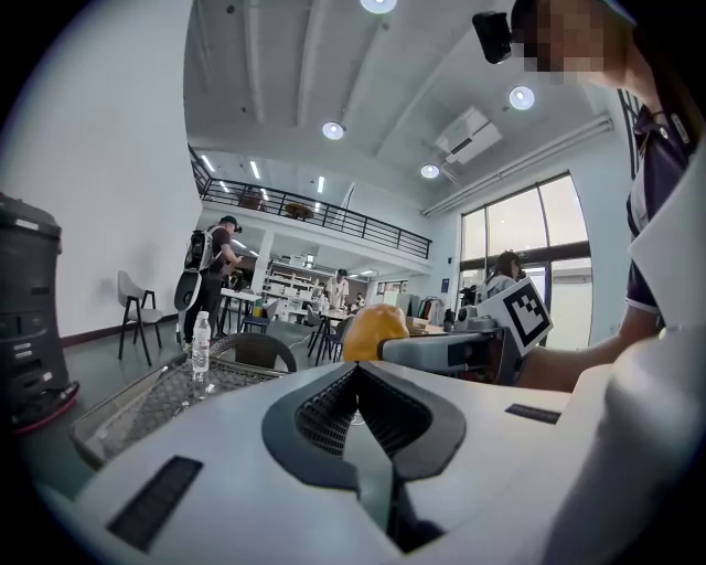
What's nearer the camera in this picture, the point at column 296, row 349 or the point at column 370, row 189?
the point at column 296, row 349

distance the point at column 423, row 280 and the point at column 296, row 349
approximately 4.55 m

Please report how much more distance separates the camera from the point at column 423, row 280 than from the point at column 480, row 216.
approximately 1.50 m

